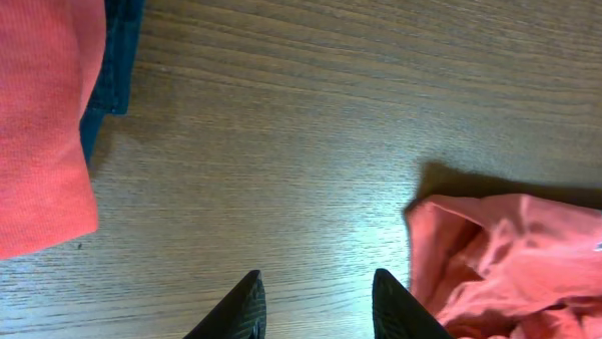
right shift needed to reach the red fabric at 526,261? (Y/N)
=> Y
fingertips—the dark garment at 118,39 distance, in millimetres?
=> ~122 millimetres
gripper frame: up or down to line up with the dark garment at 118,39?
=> up
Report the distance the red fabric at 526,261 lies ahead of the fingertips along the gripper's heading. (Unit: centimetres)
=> ~14.4 centimetres
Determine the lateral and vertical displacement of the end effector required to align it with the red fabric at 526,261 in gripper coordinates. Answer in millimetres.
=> right: 177 millimetres, down: 118 millimetres
